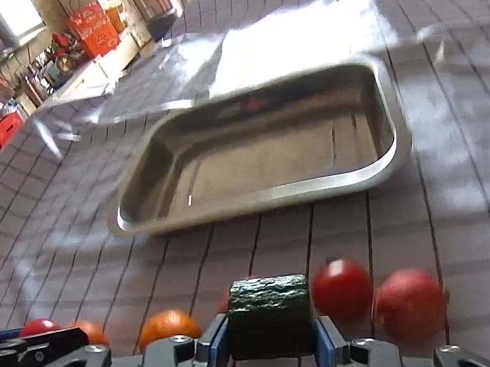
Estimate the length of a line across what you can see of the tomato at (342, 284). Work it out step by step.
Physical size ≈ 3.4 cm
Endpoints: (338, 321), (345, 259)
Size in pixels = √((345 - 338)² + (321 - 259)²) = 62 px
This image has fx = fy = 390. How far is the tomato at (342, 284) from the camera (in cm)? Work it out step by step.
Distance from the camera = focal length · physical size / size in pixels = 390 · 3.4 / 62 = 21.4 cm
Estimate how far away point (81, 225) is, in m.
0.390
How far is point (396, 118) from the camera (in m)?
0.261
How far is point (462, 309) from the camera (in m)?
0.189
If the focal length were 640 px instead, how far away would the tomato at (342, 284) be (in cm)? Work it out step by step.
Distance from the camera = focal length · physical size / size in pixels = 640 · 3.4 / 62 = 35.1 cm
